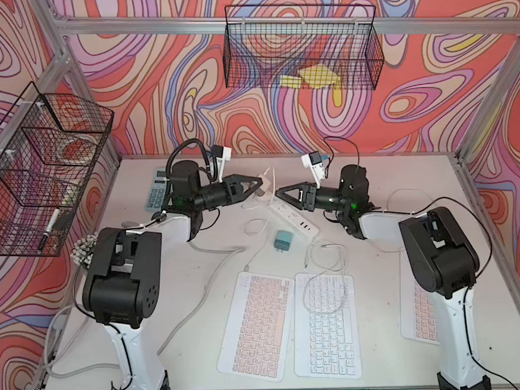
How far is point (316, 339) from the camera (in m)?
0.85
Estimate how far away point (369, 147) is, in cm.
126.2
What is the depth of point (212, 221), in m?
0.87
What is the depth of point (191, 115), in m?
1.15
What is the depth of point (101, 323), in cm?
54.4
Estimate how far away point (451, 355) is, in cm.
64.3
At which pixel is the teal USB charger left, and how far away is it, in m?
(283, 240), 0.999 m
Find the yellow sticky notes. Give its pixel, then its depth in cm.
(316, 76), 93.3 cm
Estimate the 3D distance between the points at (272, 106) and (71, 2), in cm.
57.9
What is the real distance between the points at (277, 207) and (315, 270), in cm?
21.7
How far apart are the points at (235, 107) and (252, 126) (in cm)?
9.3
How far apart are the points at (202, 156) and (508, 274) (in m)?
0.88
